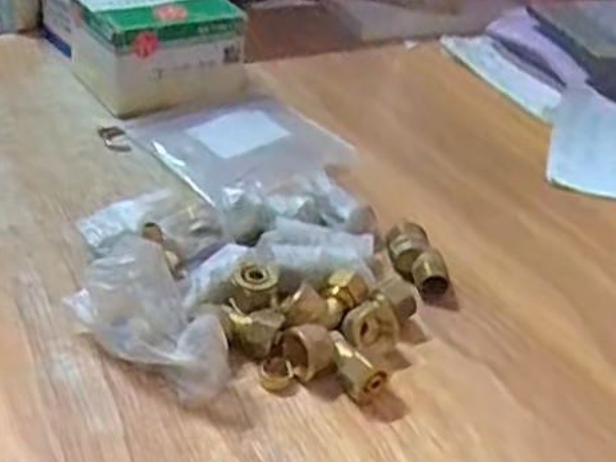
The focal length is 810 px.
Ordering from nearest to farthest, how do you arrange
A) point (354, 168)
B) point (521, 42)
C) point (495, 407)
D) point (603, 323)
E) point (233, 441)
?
point (233, 441) < point (495, 407) < point (603, 323) < point (354, 168) < point (521, 42)

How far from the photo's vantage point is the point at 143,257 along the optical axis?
40.9 cm

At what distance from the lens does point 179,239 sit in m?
0.468

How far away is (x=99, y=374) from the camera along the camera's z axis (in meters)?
0.412

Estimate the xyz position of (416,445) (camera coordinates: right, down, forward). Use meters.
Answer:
(0.052, 0.105, 0.393)

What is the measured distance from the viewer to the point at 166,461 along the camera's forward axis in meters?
0.369

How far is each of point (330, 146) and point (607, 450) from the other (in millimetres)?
300

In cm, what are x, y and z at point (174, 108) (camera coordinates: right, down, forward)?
(-10.9, -9.9, 65.6)

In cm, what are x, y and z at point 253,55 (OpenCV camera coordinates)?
(-4.7, -15.0, 69.2)

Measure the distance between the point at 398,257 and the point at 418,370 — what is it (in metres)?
0.085

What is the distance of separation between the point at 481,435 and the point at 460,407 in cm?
2.0

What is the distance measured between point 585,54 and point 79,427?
583 millimetres

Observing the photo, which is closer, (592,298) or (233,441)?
(233,441)

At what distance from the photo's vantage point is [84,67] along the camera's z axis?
705 millimetres

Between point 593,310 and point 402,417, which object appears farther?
point 593,310

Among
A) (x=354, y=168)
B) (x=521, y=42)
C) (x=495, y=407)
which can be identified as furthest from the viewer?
(x=521, y=42)

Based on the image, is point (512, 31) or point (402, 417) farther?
point (512, 31)

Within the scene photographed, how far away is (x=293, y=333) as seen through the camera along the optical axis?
0.416m

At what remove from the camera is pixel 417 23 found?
82.3 cm

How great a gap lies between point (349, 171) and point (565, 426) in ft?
0.848

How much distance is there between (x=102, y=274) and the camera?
413 mm

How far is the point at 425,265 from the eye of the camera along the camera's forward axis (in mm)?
485

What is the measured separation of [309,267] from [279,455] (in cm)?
12.4
